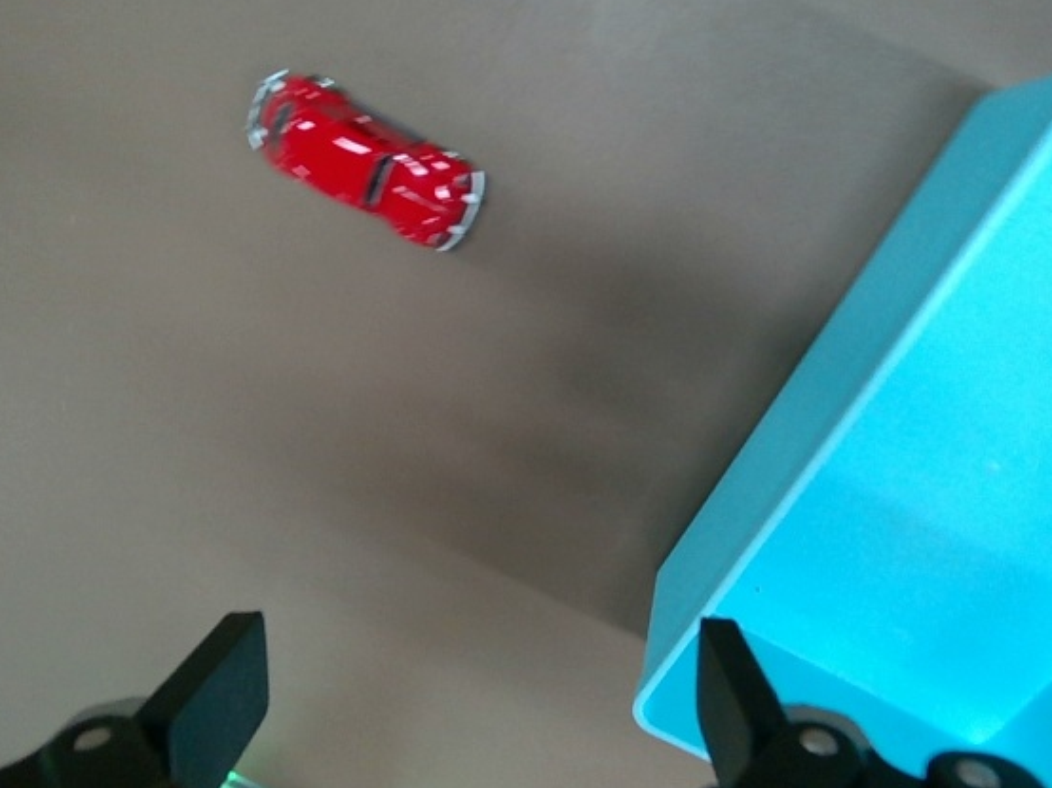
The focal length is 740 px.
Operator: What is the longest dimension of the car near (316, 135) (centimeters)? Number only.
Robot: 12.6
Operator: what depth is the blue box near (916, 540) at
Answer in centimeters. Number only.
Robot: 39.2
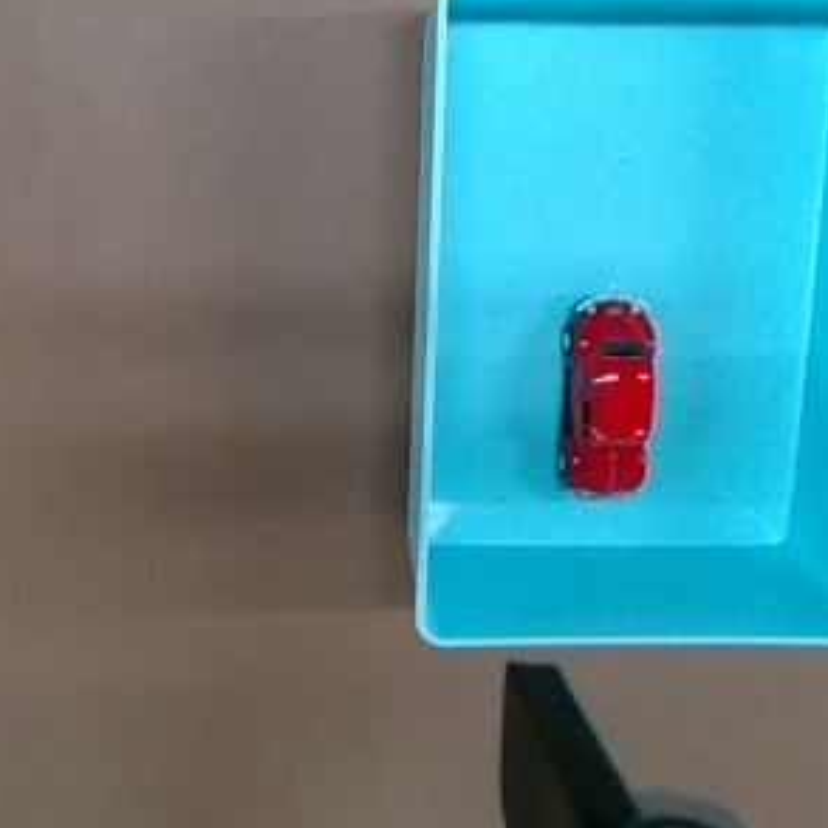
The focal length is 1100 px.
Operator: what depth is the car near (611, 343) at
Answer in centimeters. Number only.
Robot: 57.2
